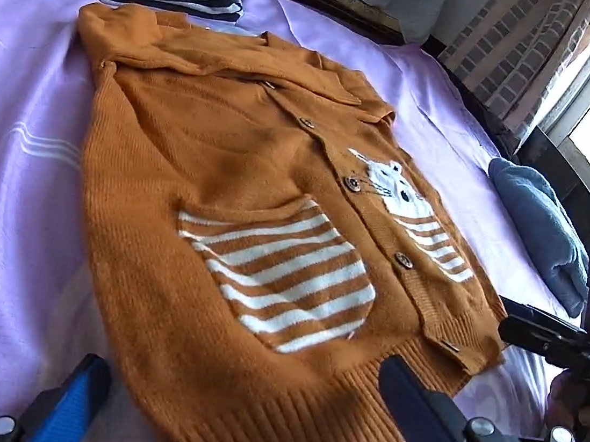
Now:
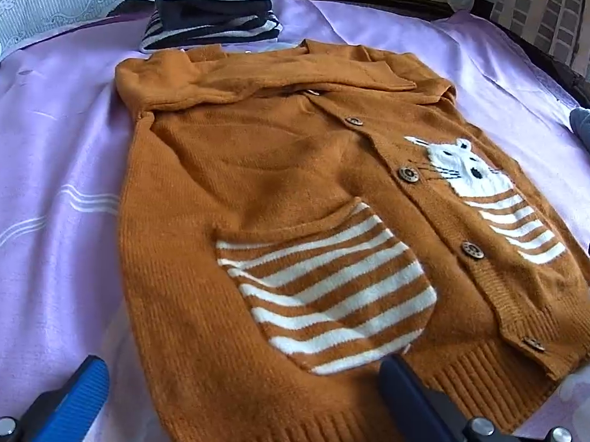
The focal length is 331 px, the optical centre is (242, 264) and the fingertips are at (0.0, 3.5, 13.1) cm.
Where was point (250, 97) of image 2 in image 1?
[211, 74]
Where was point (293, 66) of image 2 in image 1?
[255, 55]
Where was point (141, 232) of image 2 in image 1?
[108, 190]
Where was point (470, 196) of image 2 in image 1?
[398, 215]
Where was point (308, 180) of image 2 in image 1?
[265, 169]
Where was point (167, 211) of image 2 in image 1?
[132, 172]
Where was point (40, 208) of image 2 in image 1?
out of view
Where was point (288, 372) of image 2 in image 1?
[258, 349]
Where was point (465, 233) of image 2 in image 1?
[397, 245]
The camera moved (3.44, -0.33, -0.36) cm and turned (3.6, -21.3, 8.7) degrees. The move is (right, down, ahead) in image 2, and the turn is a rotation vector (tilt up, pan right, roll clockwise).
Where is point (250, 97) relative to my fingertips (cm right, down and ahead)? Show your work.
Same point in image 1: (211, 74)
Lens distortion: too large to triangulate
Depth ≈ 23.4 cm
Right of the camera ≈ 0.6 cm
Down from the camera ≈ -12.9 cm
Offset = (right, down, depth) - fingertips = (0.6, -12.9, 23.4) - (0.0, 3.5, 13.1) = (0.6, -16.4, 10.3) cm
Between the fingers? no
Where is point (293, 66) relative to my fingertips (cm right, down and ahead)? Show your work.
Same point in image 1: (255, 55)
Lens distortion: too large to triangulate
Depth ≈ 25.6 cm
Right of the camera ≈ 4.5 cm
Down from the camera ≈ -17.7 cm
Offset = (right, down, depth) - fingertips = (4.5, -17.7, 25.6) - (0.0, 3.5, 13.1) = (4.5, -21.2, 12.5) cm
Between the fingers? no
